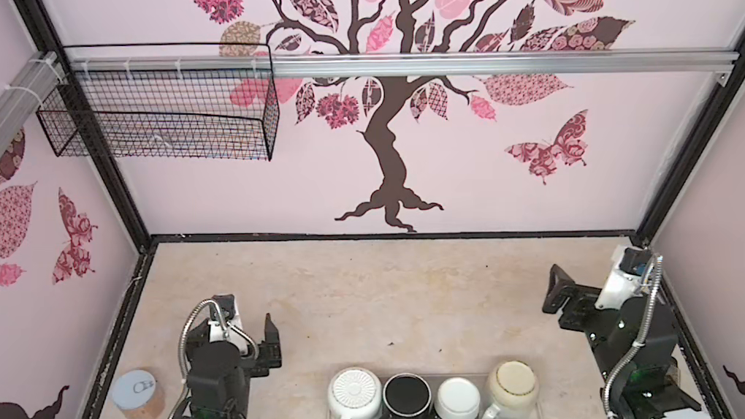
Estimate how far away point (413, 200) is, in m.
1.216
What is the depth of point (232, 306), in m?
0.730
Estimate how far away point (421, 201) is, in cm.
122.1
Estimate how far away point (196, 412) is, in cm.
65.5
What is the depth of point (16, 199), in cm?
83.7
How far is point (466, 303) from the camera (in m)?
1.120
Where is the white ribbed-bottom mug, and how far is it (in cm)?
(355, 395), 88.0 cm
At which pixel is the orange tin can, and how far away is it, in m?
(136, 393), 0.919 m
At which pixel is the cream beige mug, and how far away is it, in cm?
(512, 384), 88.9 cm
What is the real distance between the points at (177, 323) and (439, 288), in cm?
55.2
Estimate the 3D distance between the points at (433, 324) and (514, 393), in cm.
25.6
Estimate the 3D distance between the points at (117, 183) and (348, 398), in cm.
67.8
